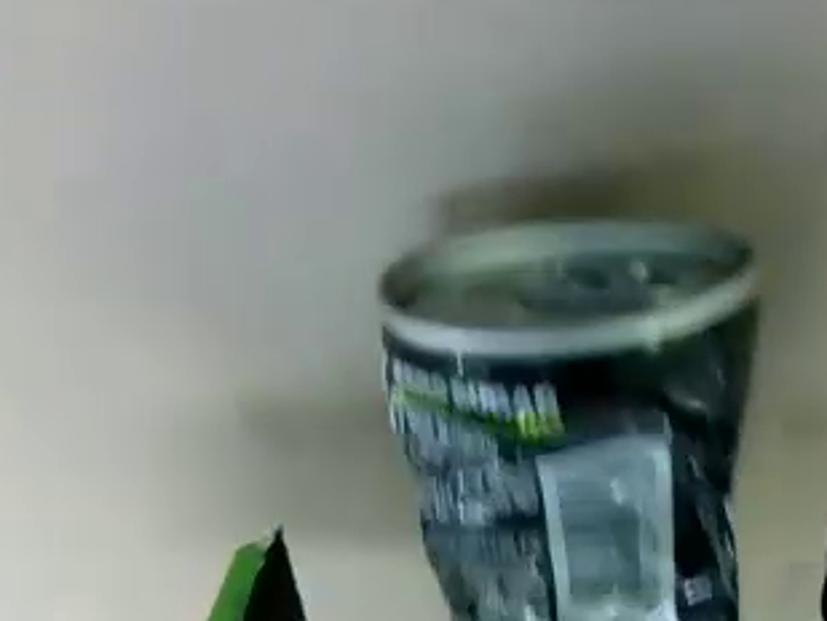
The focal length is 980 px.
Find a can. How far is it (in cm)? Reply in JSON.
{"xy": [568, 360], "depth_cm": 11.5}
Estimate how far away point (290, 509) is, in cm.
17.6
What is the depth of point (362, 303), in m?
0.16
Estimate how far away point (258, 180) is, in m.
0.15
